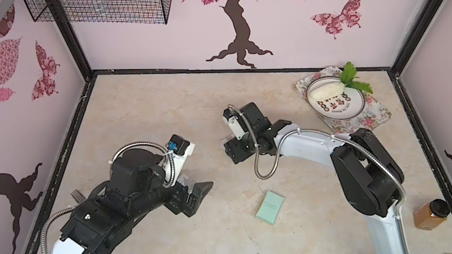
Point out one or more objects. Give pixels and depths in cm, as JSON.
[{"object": "white round printed plate", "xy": [352, 100], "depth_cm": 113.1}, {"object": "white toy radish", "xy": [348, 73], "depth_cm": 116.5}, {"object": "mint green card", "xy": [272, 202], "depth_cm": 88.5}]
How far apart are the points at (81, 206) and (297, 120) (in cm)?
74.6
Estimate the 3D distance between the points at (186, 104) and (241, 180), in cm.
34.7
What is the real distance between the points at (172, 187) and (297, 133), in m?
0.277
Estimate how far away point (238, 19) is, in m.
1.122
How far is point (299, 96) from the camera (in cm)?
114.1
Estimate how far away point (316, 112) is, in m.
1.084
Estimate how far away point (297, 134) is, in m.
0.684
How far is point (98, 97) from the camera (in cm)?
116.2
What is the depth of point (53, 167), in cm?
103.1
